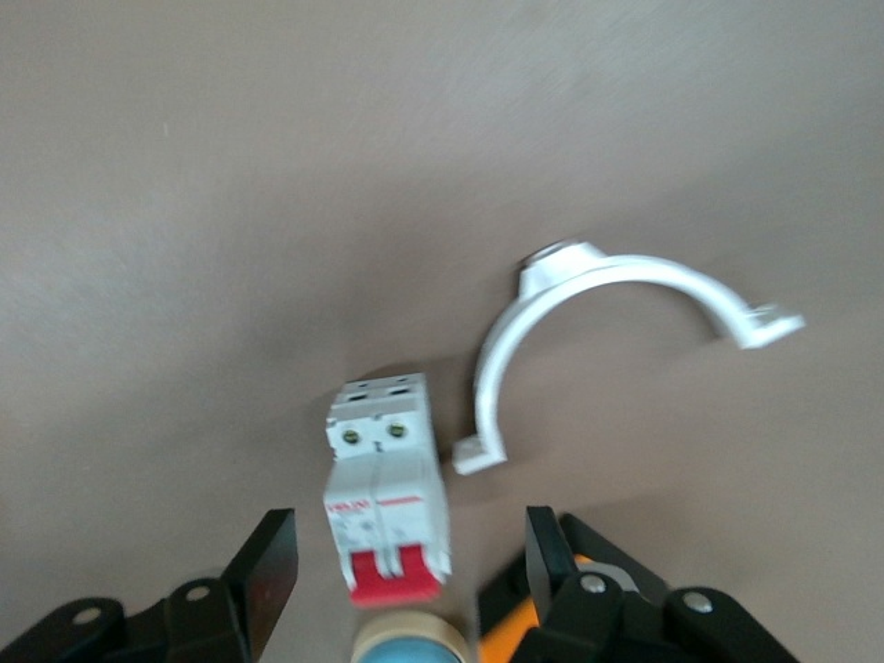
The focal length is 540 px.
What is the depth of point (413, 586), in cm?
19.1
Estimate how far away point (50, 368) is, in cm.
23.9
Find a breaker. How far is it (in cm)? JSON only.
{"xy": [384, 491], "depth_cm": 18.7}
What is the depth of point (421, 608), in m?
0.284
